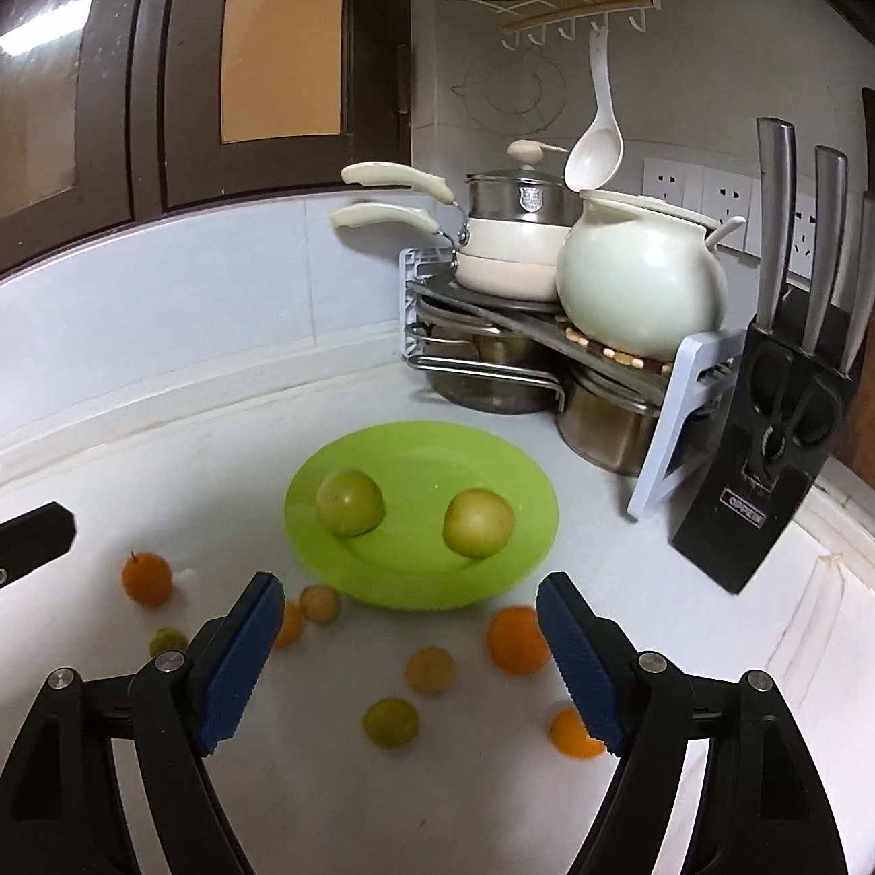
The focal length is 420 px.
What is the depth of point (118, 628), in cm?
23.4
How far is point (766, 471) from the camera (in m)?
0.213
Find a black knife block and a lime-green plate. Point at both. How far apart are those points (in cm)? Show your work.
Black knife block: at (762, 465), depth ≈ 21.6 cm
Lime-green plate: at (513, 465), depth ≈ 36.7 cm
Offset across the image ≈ 15.6 cm
Depth offset = 36.7 - 21.6 = 15.1 cm
Distance = √(offset across the image² + depth offset²) = √(15.6² + 15.1²) = 21.7 cm
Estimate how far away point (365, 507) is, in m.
0.294
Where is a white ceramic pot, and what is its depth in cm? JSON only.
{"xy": [641, 287], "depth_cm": 24.8}
